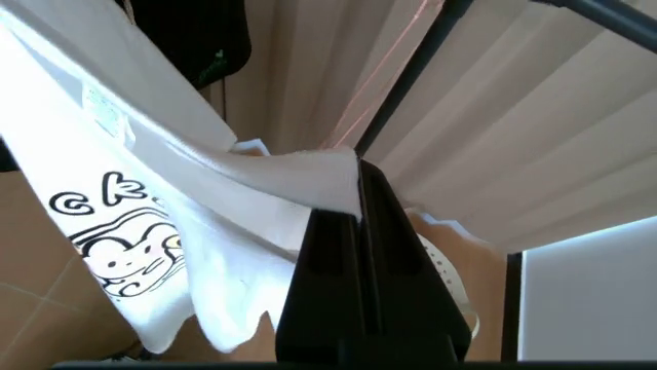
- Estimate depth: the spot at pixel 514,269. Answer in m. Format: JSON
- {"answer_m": 1.501}
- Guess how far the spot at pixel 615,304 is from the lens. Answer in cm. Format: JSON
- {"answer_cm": 103.4}
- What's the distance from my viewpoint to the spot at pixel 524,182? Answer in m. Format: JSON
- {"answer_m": 1.102}
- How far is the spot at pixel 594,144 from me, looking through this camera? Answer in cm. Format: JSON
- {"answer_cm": 87.2}
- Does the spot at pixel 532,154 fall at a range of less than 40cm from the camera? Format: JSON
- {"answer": false}
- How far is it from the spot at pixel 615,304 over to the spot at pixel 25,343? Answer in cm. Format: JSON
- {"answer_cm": 183.7}
